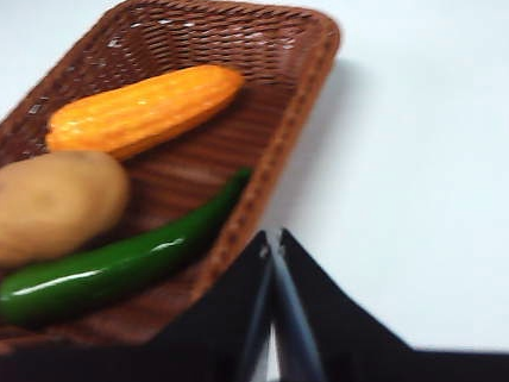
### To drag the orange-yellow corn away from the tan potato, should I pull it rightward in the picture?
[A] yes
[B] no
[A] yes

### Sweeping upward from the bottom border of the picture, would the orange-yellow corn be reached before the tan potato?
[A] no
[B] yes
[A] no

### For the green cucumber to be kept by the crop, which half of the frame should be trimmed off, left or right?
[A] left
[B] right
[B] right

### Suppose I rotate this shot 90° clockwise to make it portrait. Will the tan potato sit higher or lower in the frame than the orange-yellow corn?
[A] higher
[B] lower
[A] higher

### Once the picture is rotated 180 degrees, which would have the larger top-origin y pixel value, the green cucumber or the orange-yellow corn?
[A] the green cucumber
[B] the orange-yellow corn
[B] the orange-yellow corn

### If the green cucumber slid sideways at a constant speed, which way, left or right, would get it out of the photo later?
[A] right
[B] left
[A] right

